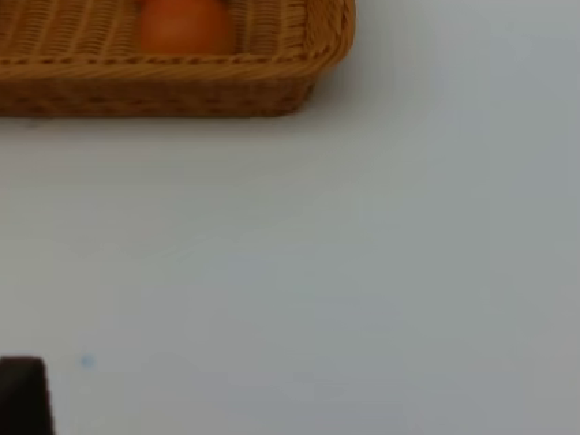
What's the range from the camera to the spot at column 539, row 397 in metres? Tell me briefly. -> It's 0.410 m away.
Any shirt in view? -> No
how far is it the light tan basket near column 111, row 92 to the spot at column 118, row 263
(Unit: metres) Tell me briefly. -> 0.114 m
